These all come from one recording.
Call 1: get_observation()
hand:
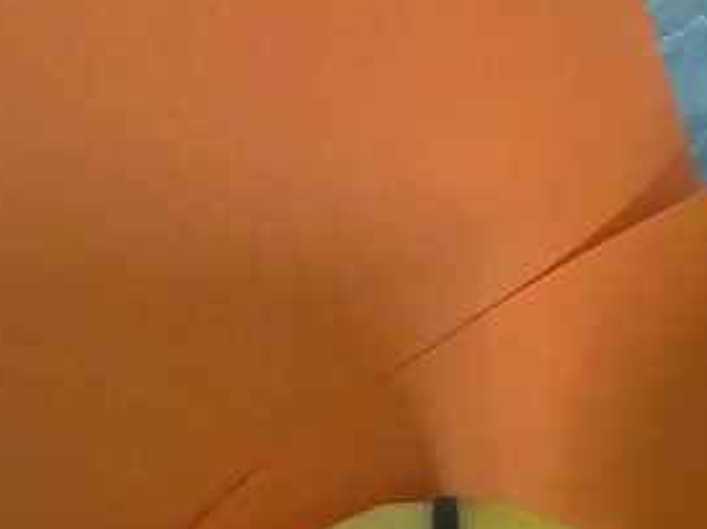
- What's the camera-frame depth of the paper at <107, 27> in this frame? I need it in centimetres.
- Depth: 7.7 centimetres.
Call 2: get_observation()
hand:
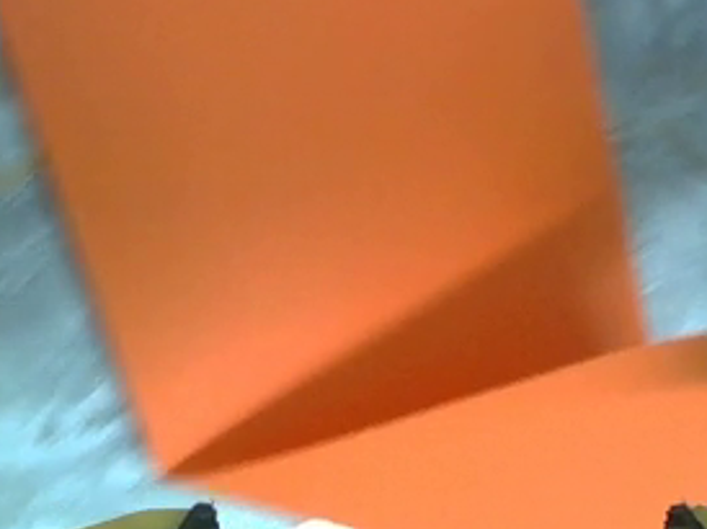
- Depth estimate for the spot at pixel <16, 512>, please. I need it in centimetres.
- Roughly 13.4 centimetres.
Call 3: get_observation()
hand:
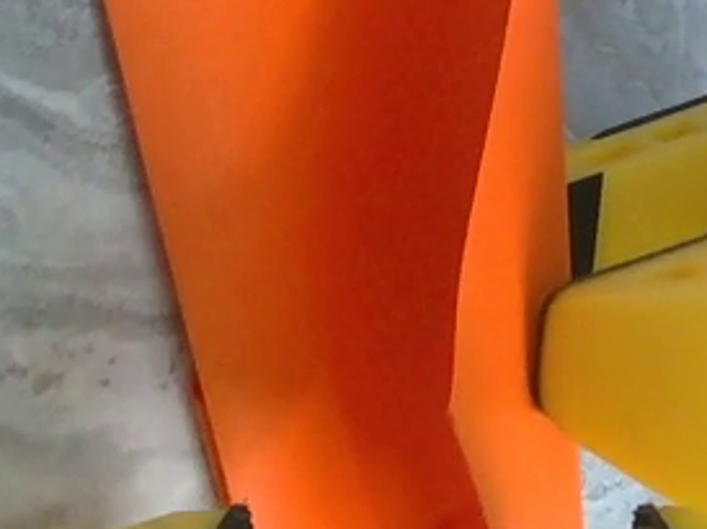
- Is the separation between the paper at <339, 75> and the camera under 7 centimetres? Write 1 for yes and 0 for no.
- 0
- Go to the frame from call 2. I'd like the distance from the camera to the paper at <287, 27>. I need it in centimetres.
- The depth is 14.9 centimetres.
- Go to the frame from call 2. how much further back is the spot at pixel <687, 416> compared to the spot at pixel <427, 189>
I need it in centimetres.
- Roughly 3.0 centimetres farther from the camera.
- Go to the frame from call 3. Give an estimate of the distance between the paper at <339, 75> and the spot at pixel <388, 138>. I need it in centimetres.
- Roughly 0.9 centimetres.
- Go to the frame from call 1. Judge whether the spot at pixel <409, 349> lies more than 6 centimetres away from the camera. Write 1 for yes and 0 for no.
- 1
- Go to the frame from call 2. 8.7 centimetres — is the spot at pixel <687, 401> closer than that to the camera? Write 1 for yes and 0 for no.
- 0
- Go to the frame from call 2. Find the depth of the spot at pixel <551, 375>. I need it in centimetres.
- Close to 18.1 centimetres.
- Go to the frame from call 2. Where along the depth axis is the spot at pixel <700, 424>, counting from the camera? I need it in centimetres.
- I'd say 19.7 centimetres.
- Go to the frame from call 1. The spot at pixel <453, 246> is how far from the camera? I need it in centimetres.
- It's about 9.5 centimetres away.
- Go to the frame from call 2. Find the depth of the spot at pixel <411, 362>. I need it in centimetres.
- Estimated at 16.7 centimetres.
